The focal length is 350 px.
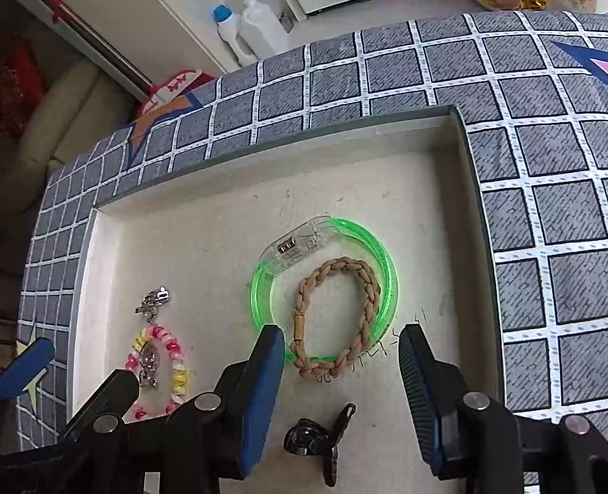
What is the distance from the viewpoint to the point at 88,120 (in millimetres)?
999

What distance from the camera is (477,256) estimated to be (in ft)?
0.496

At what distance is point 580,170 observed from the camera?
141 millimetres

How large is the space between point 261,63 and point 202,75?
3.124 feet

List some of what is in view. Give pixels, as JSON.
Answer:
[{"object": "clear green plastic bangle", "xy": [388, 269]}, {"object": "tan braided cord bracelet", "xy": [338, 314]}]

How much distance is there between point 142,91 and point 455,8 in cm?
113.7

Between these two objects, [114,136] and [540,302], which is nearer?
[540,302]

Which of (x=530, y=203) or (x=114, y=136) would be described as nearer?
(x=530, y=203)

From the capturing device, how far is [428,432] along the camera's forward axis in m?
0.071

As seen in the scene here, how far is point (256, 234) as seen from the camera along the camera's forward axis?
21.6 cm

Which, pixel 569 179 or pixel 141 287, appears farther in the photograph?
pixel 141 287

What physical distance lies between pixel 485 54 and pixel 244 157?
0.566ft

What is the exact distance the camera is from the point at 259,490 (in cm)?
16.4

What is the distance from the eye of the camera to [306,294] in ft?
0.579

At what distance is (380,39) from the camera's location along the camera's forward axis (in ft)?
0.735

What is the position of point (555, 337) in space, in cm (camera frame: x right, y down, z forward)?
(11.5, 4.2, 12.8)

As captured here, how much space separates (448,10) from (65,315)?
1.274m

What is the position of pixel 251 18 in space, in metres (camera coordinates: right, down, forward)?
(-0.195, -0.764, 0.993)
